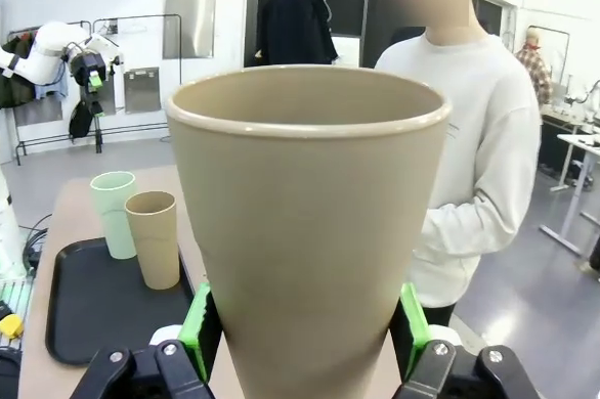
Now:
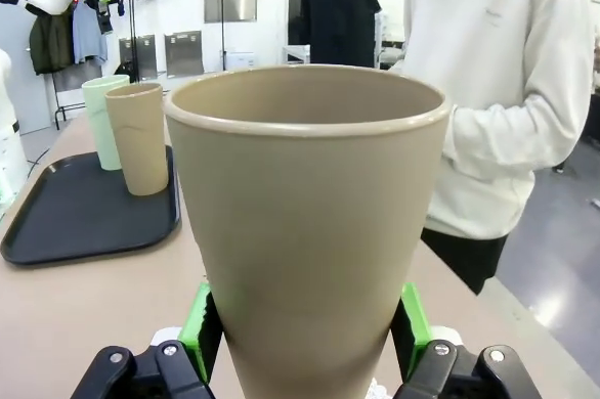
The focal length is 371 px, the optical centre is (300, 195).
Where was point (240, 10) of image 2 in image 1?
[197, 47]
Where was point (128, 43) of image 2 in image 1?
hidden
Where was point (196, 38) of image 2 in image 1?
[154, 74]
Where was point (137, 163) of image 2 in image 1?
[157, 265]
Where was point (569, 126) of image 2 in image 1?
[510, 224]
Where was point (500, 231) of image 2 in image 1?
[450, 301]
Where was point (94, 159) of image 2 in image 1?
[103, 245]
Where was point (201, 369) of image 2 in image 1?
on the gripper
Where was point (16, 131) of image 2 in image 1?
[10, 204]
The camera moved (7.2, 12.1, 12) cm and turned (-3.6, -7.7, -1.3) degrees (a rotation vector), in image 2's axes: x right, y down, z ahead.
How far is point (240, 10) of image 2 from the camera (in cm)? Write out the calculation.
In image 1: (197, 47)
Lens distortion: too large to triangulate
Estimated depth ≈ 384.0 cm
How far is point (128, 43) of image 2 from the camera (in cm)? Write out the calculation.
In image 1: hidden, so can't triangulate
Estimated depth ≈ 354.2 cm
